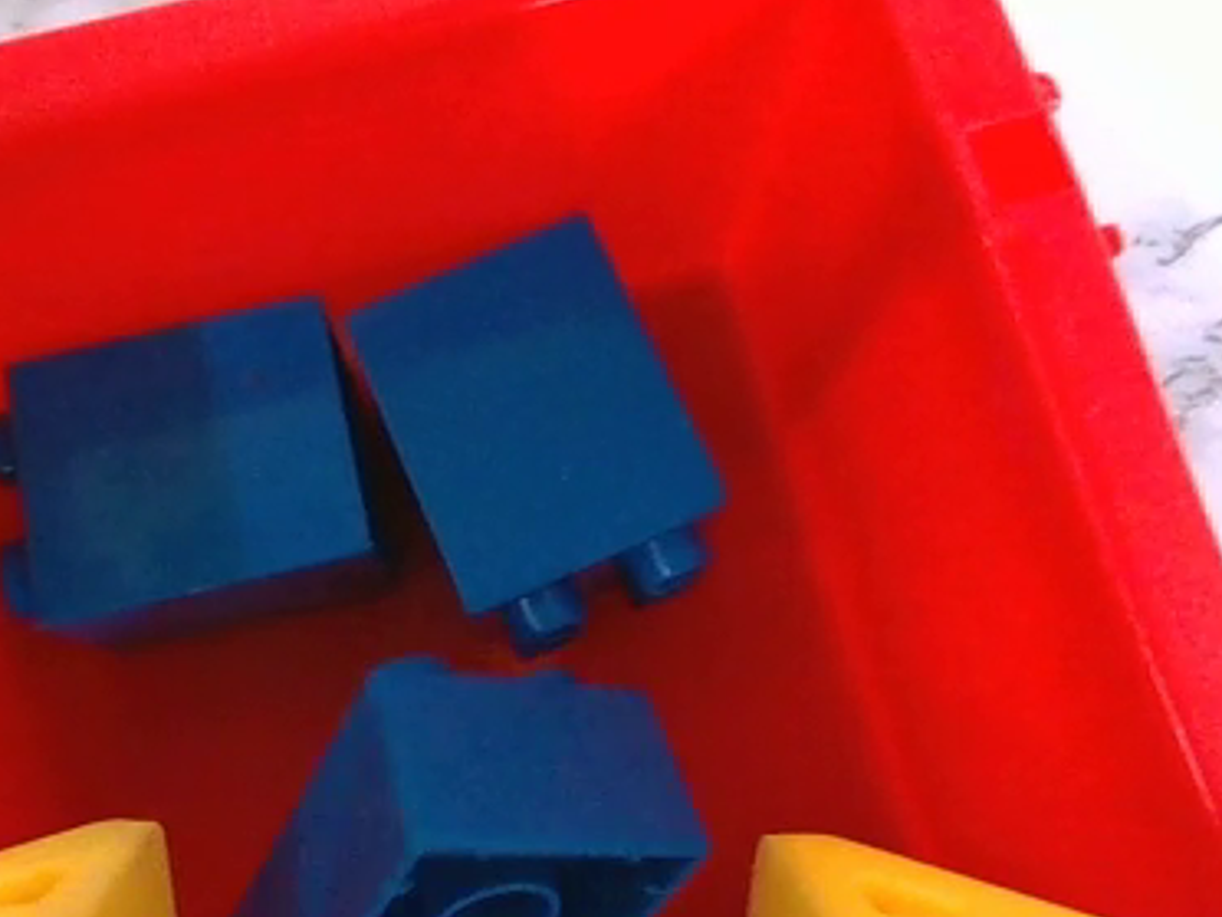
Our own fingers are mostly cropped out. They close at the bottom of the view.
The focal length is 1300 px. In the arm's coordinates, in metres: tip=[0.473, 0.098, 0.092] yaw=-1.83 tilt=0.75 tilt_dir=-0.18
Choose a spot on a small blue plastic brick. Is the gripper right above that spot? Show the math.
Small blue plastic brick: pixel (491, 829)
Spot straight below the gripper: (484, 884)
Gap right in the image: about 0.001 m
Gap up in the image: about 0.004 m
Image right, in the arm's axes = (cos(yaw), sin(yaw)) = (cos(-1.83), sin(-1.83)) = (-0.256, -0.967)
Image up, in the arm's axes = (-sin(yaw), cos(yaw)) = (0.967, -0.256)
Move = gap right * image right + gap up * image up = 0.001 * (-0.256, -0.967) + 0.004 * (0.967, -0.256) = (0.004, -0.002) m
New position = tip + move = (0.473, 0.098) + (0.004, -0.002) = (0.477, 0.096) m
Distance to move = sqrt(0.004^2 + (-0.002)^2) = 0.004 m
Lined up (within 0.02 m)? 0.004 < 0.02, so yes
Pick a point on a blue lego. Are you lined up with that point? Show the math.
Blue lego: pixel (556, 461)
Spot straight below the gripper: (484, 884)
Gap right in the image: about 0.007 m
Gap up in the image: about 0.043 m
Image right, in the arm's axes = (cos(yaw), sin(yaw)) = (cos(-1.83), sin(-1.83)) = (-0.256, -0.967)
Image up, in the arm's axes = (-sin(yaw), cos(yaw)) = (0.967, -0.256)
Move = gap right * image right + gap up * image up = 0.007 * (-0.256, -0.967) + 0.043 * (0.967, -0.256) = (0.040, -0.018) m
New position = tip + move = (0.473, 0.098) + (0.040, -0.018) = (0.513, 0.080) m
Distance to move = sqrt(0.040^2 + (-0.018)^2) = 0.044 m
Lined up (within 0.02 m)? 0.044 >= 0.02, so no
